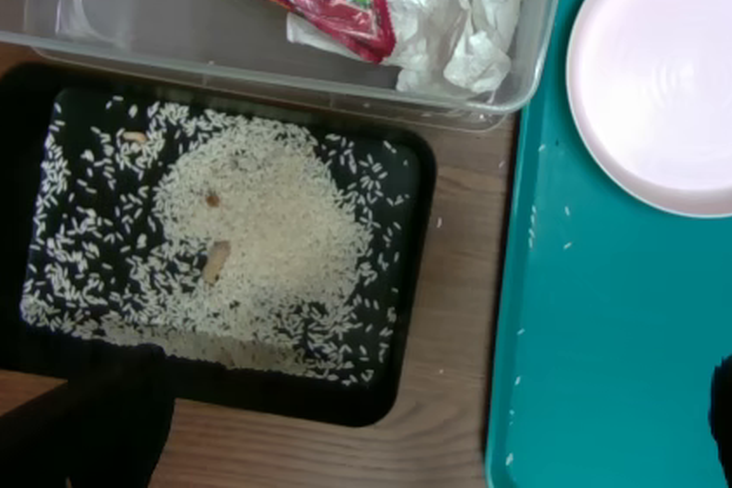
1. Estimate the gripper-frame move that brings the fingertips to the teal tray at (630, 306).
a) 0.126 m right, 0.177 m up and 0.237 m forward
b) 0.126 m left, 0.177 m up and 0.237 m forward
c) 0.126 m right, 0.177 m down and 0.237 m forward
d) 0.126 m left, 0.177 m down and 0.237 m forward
c) 0.126 m right, 0.177 m down and 0.237 m forward
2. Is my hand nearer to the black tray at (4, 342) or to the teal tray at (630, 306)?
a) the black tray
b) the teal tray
b) the teal tray
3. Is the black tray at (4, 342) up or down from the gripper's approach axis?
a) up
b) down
b) down
